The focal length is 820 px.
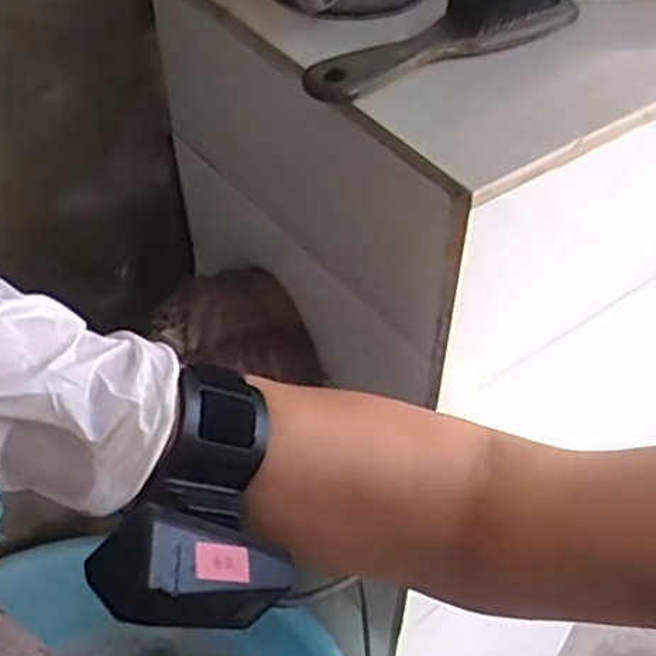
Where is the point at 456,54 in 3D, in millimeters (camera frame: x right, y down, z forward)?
(63, -133, 396)

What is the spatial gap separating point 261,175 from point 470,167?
0.156m

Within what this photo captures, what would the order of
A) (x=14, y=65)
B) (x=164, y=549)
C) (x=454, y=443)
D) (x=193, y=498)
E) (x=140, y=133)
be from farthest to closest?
(x=140, y=133) → (x=14, y=65) → (x=454, y=443) → (x=193, y=498) → (x=164, y=549)

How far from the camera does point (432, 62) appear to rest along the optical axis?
38.9 cm

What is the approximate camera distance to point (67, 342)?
0.270 metres

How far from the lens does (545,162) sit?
1.147 ft

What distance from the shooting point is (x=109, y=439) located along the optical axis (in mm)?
275

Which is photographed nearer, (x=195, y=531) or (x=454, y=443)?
(x=195, y=531)

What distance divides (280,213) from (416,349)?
13.0cm

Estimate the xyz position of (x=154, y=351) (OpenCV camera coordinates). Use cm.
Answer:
(-6.0, 0.8, 29.3)

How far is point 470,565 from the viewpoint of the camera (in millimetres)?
348

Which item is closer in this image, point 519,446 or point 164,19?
point 519,446

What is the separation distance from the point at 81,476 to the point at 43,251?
310 mm

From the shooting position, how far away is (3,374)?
253 mm

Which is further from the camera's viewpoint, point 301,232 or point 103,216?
point 103,216

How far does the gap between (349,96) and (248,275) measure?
0.631 ft

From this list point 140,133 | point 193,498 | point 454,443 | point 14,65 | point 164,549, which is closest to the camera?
point 164,549

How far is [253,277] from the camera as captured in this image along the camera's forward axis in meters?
0.542

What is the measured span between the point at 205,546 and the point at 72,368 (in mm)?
74

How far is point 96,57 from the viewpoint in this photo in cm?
50.5

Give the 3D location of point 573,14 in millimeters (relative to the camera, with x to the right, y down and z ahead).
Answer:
(132, -168, 431)

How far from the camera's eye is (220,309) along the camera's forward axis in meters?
0.516

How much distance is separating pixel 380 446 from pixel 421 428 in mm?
28
